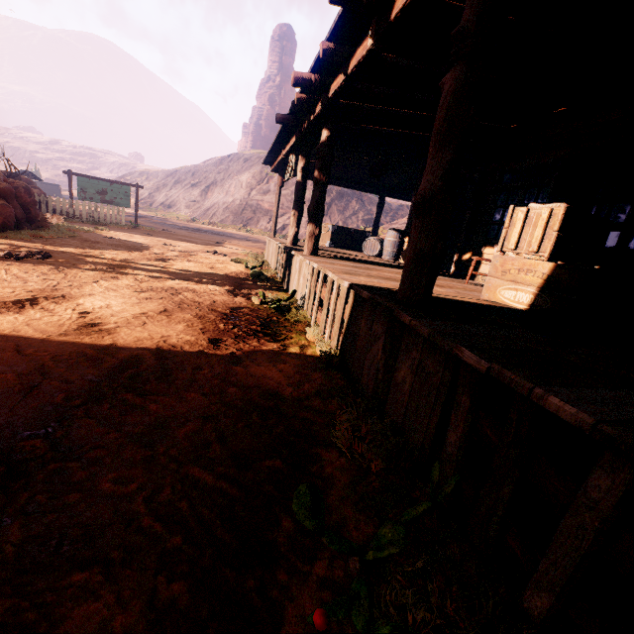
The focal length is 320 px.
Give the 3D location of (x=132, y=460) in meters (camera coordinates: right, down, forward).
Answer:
(-1.08, 0.84, 1.86)

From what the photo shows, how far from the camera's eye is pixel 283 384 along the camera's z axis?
9.89 feet

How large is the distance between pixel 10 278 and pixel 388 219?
47428mm

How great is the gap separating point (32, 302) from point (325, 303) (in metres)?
3.76

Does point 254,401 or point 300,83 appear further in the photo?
point 300,83

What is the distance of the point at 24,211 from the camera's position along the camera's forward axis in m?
9.52

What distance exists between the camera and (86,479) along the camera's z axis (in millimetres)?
1688

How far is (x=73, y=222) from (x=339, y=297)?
16312 mm

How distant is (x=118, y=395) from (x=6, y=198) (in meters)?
10.3

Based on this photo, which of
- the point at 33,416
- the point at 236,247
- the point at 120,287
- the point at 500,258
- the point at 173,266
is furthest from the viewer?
the point at 236,247

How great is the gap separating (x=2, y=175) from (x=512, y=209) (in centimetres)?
1275

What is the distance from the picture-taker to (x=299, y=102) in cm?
544

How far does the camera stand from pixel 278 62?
69.8 metres

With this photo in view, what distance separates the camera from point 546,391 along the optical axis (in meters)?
1.31

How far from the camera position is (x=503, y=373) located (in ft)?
4.90

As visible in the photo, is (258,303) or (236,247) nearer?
(258,303)

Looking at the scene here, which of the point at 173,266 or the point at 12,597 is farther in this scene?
the point at 173,266

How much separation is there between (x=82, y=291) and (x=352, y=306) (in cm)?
416

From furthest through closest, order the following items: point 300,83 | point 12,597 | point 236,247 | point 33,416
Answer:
point 236,247
point 300,83
point 33,416
point 12,597

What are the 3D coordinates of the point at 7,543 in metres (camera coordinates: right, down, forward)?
(-1.29, 0.94, 1.32)

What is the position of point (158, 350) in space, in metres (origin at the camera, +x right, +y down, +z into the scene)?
(-1.66, 0.35, 3.30)

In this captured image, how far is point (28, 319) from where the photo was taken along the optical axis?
349 centimetres

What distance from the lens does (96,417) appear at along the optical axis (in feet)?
7.08
